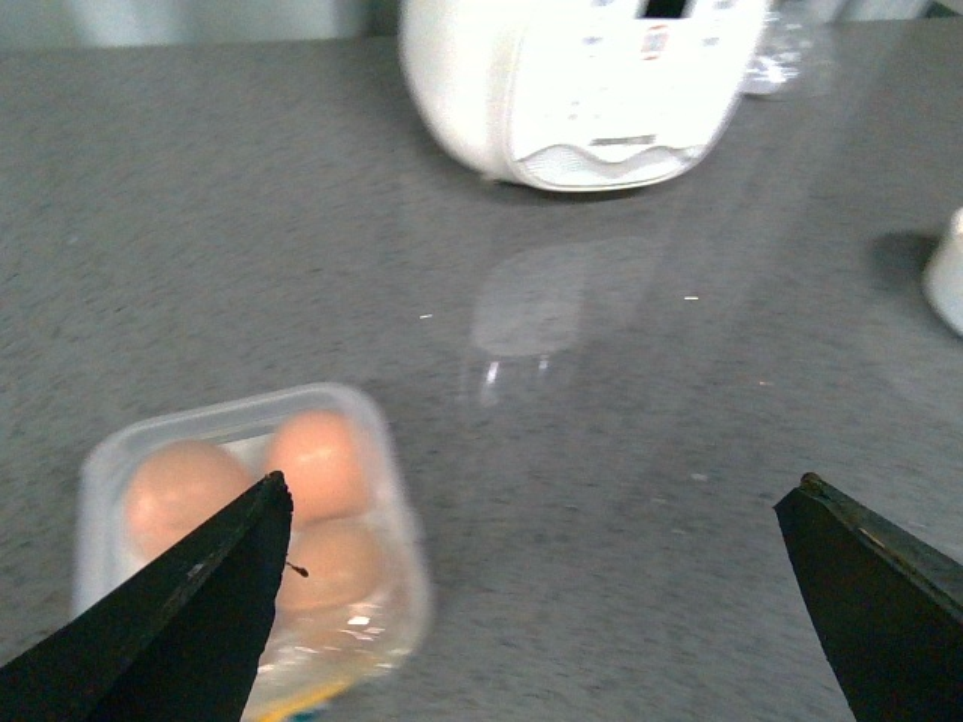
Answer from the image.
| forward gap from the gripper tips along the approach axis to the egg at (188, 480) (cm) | 7.1 |
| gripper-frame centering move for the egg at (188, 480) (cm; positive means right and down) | -10.2, 5.7 |
